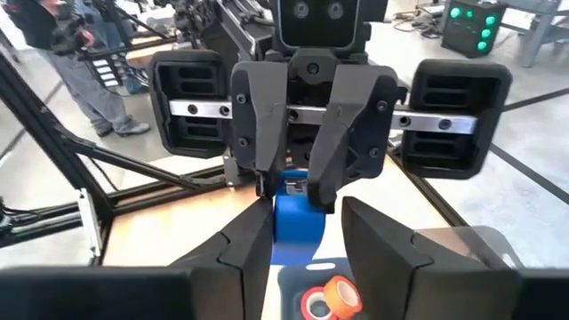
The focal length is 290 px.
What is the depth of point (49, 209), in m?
0.73
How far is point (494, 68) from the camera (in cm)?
13.6
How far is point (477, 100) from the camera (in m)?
0.15
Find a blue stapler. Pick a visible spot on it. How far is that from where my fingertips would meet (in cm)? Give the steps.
Where the fingertips would meet: at (311, 208), depth ≈ 10.9 cm
Blue stapler: at (298, 226), depth ≈ 10.4 cm
Forward = object depth - fingertip depth = 10.4 - 10.9 = -0.5 cm
Right of the fingertips ≈ -0.5 cm
Down from the fingertips ≈ 0.6 cm
Total distance = √(forward² + right² + down²) = √((-0.5)² + (-0.5)² + 0.6²) = 0.9 cm
